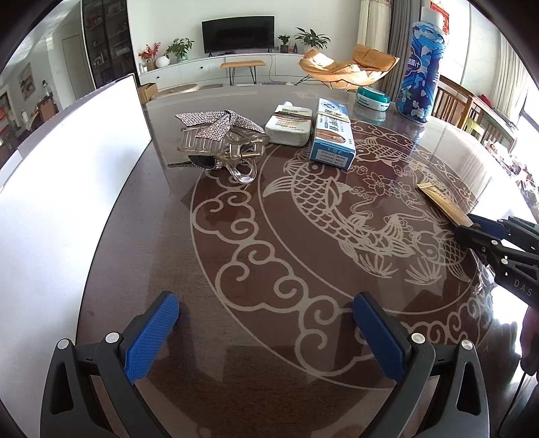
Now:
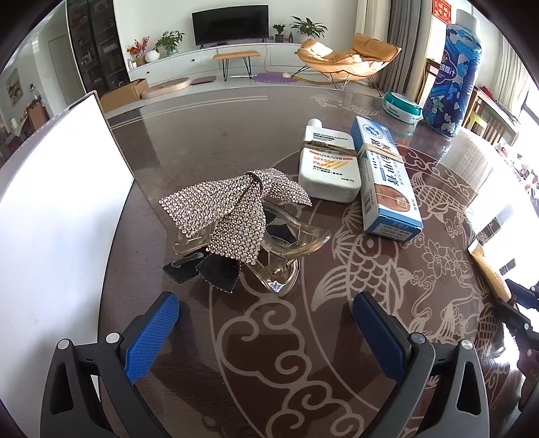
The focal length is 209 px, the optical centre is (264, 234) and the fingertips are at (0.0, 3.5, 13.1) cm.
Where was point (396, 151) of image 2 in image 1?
[346, 117]
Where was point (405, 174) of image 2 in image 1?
[349, 128]
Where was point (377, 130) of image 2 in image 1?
[334, 106]
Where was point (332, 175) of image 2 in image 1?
[288, 127]
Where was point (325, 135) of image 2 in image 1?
[291, 109]
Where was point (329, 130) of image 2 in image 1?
[296, 107]
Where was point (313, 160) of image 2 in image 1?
[277, 121]
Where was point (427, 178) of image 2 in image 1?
[382, 141]
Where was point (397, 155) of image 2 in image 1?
[346, 118]
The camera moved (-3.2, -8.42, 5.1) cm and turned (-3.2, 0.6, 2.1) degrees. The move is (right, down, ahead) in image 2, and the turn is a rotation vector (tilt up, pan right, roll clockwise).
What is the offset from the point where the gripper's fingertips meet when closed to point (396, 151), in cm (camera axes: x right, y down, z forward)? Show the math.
Match in image 1: (346, 117)
Lens distortion: too large to triangulate
Estimated depth ≈ 16.1 cm
Right of the camera ≈ 12.8 cm
Down from the camera ≈ -8.0 cm
From the fingertips = (right, down, depth) − fingertips = (12.8, -8.0, 16.1) − (0.0, 3.5, 13.1) = (12.8, -11.5, 3.0) cm
Between the fingers? no
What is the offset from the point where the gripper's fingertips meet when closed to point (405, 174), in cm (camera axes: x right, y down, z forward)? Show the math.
Match in image 1: (349, 128)
Lens distortion: too large to triangulate
Estimated depth ≈ 14.4 cm
Right of the camera ≈ 12.1 cm
Down from the camera ≈ -5.2 cm
From the fingertips = (right, down, depth) − fingertips = (12.1, -5.2, 14.4) − (0.0, 3.5, 13.1) = (12.1, -8.7, 1.3) cm
Between the fingers? no
